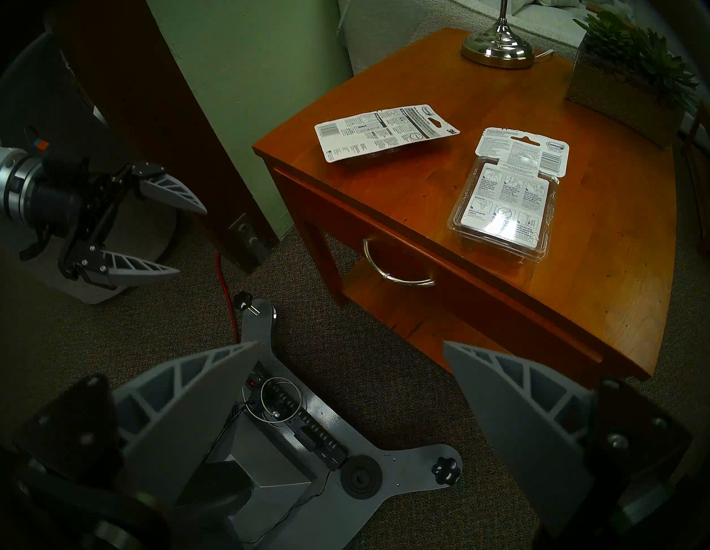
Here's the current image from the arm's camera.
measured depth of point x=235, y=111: 0.681 m
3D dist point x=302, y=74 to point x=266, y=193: 0.397 m
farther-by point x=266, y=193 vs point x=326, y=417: 0.238 m
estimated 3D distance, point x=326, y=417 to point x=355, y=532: 0.276 m
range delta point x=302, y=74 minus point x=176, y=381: 0.709 m
